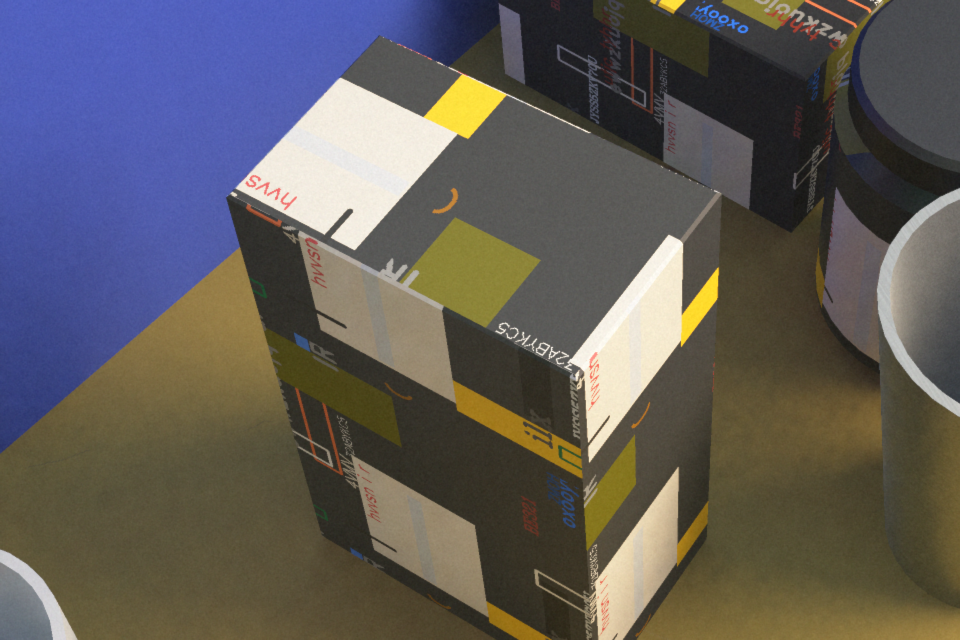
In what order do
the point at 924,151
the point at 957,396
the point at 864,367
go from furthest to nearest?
the point at 864,367
the point at 957,396
the point at 924,151

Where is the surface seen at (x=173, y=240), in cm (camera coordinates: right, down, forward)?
(-9.5, -2.5, 59.8)

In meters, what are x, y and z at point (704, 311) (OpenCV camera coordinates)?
(0.053, -0.002, 0.454)

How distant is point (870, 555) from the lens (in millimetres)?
546

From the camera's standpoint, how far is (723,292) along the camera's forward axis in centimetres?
60.3

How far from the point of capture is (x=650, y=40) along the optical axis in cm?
59.3

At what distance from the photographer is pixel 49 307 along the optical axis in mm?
569

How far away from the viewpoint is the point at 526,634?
0.522 metres

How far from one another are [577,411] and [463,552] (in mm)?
108

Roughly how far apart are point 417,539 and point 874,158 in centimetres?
15.9

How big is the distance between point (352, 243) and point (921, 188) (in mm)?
166

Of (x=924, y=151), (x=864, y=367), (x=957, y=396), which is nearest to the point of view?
(x=924, y=151)

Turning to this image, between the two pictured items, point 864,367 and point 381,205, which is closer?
point 381,205

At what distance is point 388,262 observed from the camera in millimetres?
421

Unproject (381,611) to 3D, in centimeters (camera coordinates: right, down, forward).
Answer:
(-2.8, 8.3, 54.7)

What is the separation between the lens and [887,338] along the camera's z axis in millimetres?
459

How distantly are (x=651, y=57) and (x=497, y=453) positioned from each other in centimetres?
19.4

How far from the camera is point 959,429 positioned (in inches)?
17.72

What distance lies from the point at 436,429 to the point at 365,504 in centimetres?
7.1

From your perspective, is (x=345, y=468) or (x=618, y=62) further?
(x=618, y=62)

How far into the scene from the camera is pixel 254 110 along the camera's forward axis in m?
0.595

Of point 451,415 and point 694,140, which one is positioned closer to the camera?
point 451,415

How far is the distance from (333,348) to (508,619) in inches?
4.12
